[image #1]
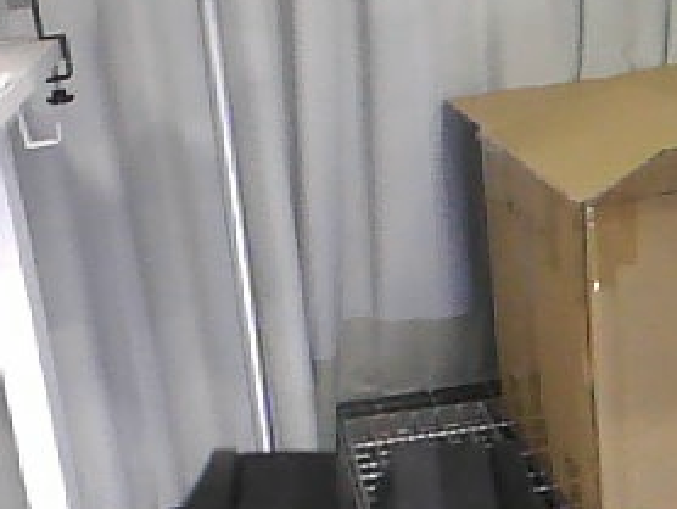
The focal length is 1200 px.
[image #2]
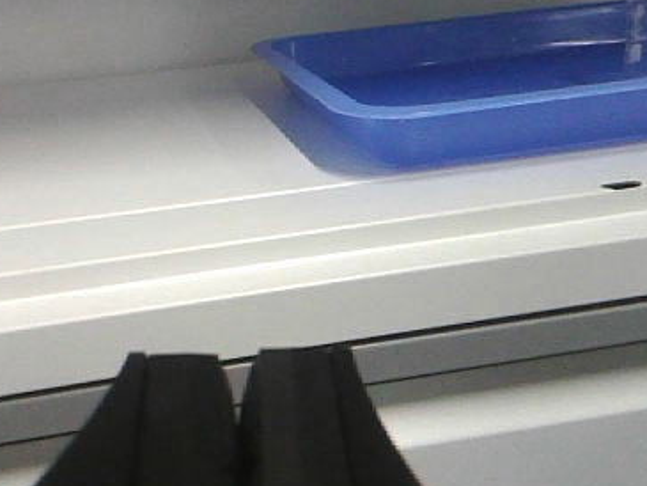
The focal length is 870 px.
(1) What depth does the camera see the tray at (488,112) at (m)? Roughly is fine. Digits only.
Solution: 0.4
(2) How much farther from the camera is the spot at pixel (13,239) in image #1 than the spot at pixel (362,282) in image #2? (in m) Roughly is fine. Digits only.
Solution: 1.0
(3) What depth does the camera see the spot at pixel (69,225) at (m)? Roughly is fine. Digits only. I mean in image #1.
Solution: 1.8
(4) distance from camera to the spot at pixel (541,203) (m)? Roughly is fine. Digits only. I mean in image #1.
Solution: 1.5
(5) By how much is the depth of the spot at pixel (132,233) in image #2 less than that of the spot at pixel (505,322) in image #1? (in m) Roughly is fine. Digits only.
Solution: 1.4
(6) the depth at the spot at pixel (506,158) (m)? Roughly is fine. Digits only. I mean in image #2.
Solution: 0.4
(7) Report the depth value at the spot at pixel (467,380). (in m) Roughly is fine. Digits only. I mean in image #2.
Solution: 0.4
